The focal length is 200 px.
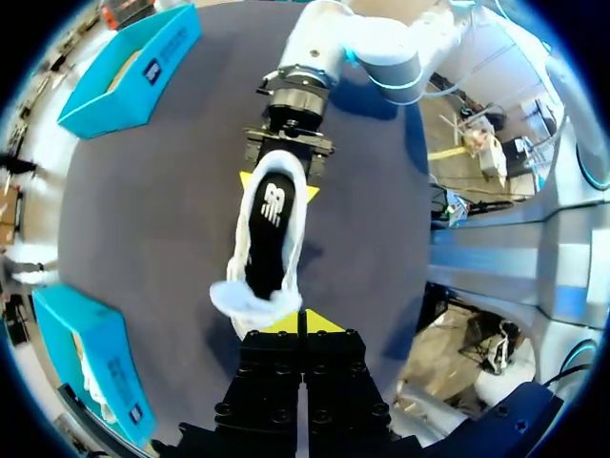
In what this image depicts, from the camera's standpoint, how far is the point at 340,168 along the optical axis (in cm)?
35.0

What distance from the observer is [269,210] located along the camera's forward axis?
290 millimetres

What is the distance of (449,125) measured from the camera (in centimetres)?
135.1

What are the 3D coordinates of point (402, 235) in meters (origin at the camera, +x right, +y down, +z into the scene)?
(0.196, 0.003, 0.365)

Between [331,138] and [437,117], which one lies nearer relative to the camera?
[331,138]

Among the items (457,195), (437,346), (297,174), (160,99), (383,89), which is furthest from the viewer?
(437,346)

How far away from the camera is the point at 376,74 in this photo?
24.0cm

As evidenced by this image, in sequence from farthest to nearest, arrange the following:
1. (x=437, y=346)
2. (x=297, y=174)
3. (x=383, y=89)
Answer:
(x=437, y=346), (x=383, y=89), (x=297, y=174)

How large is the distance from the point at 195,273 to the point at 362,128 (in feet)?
1.38

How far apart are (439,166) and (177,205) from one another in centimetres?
172.5

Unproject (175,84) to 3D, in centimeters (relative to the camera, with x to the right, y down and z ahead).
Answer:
(-30.1, -35.2, 30.3)

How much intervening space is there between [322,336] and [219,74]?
510 millimetres

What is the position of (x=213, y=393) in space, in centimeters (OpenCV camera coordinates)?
(-18.9, 33.7, 29.4)

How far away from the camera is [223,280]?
312 mm

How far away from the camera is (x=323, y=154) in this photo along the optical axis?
0.27m

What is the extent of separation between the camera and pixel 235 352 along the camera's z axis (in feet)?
1.01

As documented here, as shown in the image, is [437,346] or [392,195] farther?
[437,346]

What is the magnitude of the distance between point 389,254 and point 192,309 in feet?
1.24

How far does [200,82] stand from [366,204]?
452 millimetres

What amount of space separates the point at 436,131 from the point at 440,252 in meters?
1.34

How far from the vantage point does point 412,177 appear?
0.38 m

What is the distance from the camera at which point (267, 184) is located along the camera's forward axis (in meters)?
0.29
